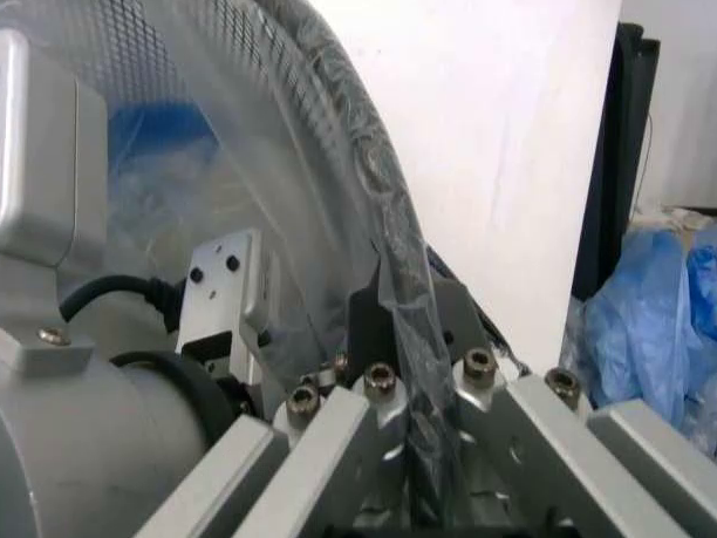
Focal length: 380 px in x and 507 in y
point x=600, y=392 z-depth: 0.656 metres.
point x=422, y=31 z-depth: 0.383 metres.
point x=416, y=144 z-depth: 0.407 metres.
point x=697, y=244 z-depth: 0.682 metres.
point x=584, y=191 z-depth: 0.451 metres.
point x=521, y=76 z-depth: 0.409 metres.
